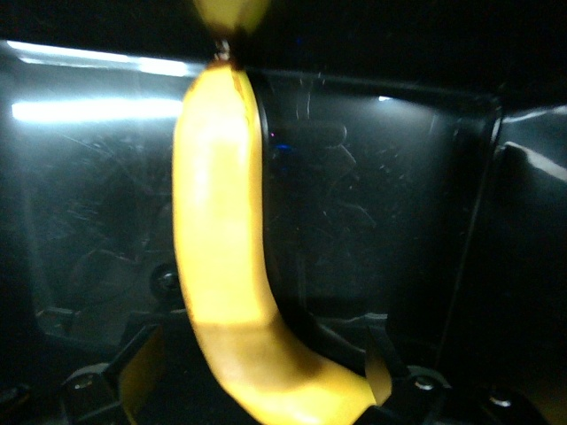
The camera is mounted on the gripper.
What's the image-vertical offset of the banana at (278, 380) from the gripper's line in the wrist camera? down 0.008 meters
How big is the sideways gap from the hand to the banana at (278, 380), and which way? right 0.007 meters
